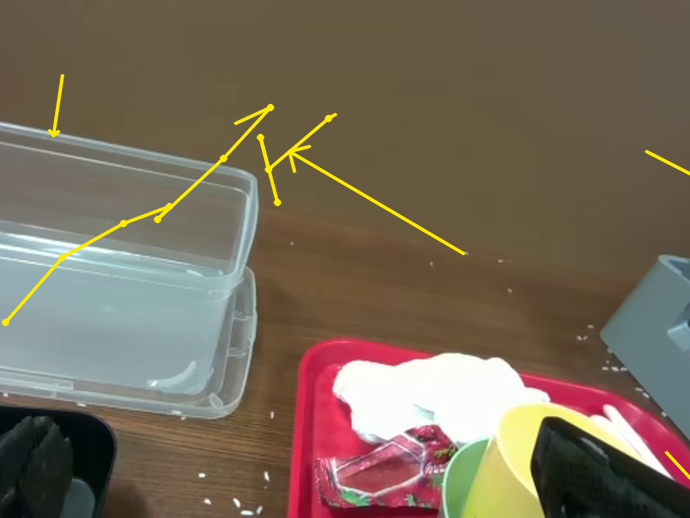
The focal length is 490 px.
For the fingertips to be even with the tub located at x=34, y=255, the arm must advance 6 inches.
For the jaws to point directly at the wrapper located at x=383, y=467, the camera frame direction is down.
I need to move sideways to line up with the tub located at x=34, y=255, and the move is 5 inches left.
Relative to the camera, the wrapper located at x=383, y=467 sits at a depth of 11 inches.
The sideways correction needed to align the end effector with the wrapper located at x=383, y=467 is 2 inches right.
